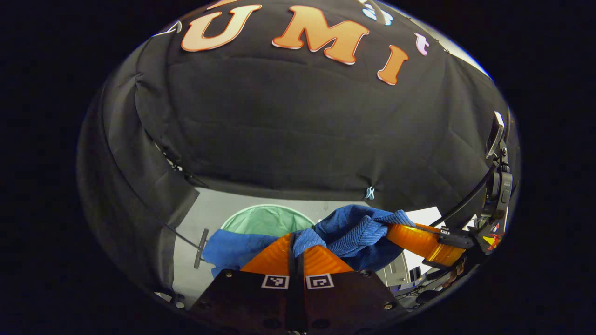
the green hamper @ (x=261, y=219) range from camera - 59.5 centimetres
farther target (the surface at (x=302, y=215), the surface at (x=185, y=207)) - The surface at (x=185, y=207)
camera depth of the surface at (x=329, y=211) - 116.5 centimetres
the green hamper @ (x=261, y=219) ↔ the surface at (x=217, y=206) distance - 53.6 centimetres
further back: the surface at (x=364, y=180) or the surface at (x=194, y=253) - The surface at (x=364, y=180)
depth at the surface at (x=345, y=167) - 99.6 centimetres
